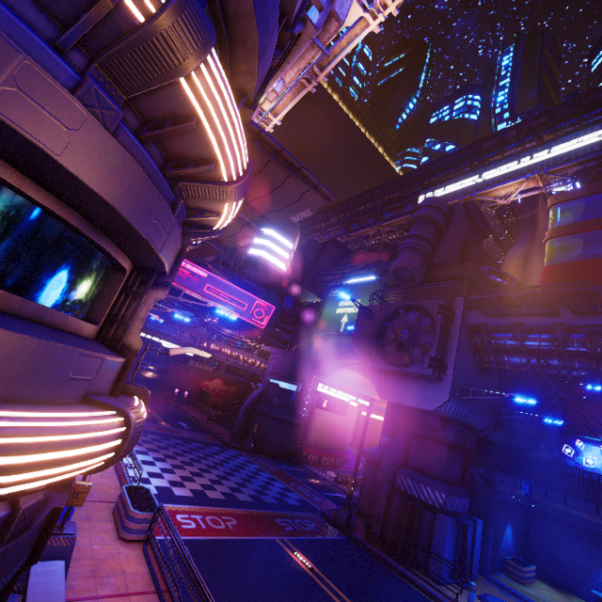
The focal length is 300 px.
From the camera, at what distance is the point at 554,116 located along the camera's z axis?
36.6 meters

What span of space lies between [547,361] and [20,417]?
18604 millimetres

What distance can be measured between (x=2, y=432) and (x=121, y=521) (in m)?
10.2

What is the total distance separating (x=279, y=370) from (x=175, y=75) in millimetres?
32808

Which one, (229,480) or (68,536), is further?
(229,480)

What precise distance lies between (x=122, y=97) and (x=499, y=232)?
58433 millimetres

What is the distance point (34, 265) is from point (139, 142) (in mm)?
2071

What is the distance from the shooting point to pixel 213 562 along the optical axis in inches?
403

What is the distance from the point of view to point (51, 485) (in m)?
3.35

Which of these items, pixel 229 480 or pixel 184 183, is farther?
pixel 229 480

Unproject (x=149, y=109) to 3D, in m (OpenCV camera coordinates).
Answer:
(-2.03, -2.56, 4.02)

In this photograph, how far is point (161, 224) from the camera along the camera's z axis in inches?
180

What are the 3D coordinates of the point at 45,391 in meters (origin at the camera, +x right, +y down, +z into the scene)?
(-2.89, 1.03, 3.41)

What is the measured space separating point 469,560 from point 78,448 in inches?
804

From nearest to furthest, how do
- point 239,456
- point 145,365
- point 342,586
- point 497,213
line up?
point 342,586
point 239,456
point 145,365
point 497,213

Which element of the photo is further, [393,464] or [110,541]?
[393,464]

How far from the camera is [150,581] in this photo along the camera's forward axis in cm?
814

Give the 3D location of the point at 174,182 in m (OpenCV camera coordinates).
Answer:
(-2.18, -2.05, 5.18)

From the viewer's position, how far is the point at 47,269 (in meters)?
3.80

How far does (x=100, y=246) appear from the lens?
4.30 m

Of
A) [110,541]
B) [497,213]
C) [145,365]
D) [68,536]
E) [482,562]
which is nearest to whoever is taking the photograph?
[68,536]

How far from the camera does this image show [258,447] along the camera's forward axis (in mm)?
30047

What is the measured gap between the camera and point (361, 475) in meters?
36.7
